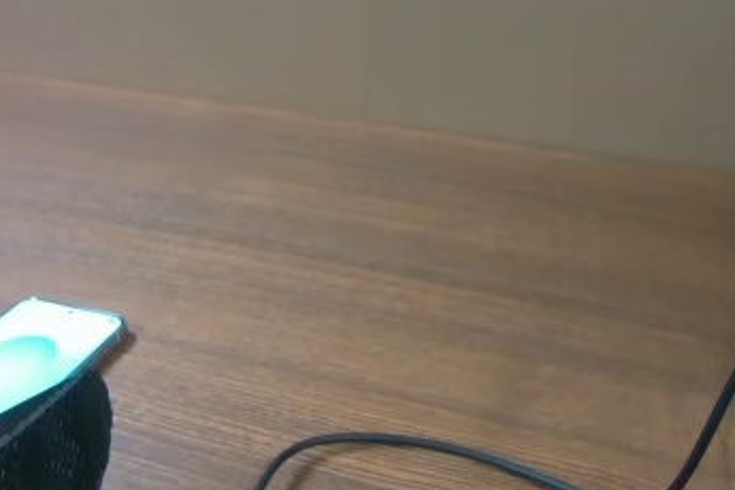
Q: Is the gripper currently to the right of the phone, so that it must move left?
A: yes
Q: How far is the phone from where the picture was taken (inches)? Use a full sentence.
A: The camera sees the phone at a depth of 13.9 inches.
